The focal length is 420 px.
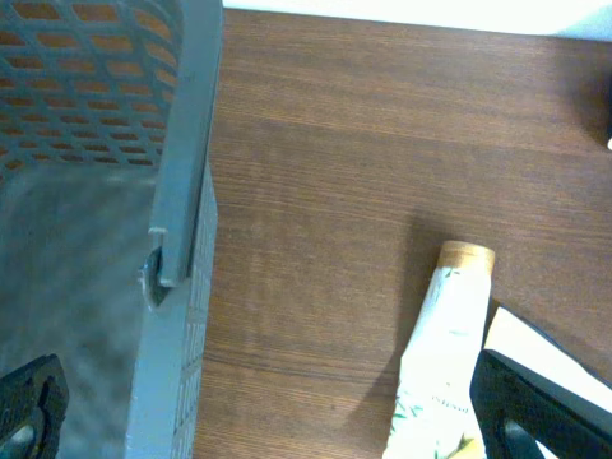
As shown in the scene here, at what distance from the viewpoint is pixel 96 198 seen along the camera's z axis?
40.1 cm

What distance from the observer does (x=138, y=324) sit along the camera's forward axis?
0.376 metres

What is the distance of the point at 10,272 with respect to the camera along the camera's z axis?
0.380 m

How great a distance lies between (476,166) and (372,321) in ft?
0.674

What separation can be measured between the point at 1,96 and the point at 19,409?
32.6 cm

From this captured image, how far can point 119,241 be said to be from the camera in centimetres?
39.1

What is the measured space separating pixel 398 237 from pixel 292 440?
0.747 ft

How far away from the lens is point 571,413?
7.1 centimetres

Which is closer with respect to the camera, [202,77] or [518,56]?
[202,77]

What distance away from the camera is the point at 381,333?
42.0cm

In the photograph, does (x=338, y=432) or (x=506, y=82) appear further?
(x=506, y=82)

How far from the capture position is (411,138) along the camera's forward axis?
474 millimetres

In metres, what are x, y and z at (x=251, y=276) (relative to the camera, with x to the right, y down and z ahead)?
(-0.057, 0.049, 0.430)

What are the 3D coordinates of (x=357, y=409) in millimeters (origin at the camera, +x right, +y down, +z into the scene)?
(49, 174, 402)

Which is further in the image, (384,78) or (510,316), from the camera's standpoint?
(384,78)

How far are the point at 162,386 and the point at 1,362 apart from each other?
1.052ft

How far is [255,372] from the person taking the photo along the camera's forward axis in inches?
16.00

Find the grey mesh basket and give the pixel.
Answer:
(175,231)
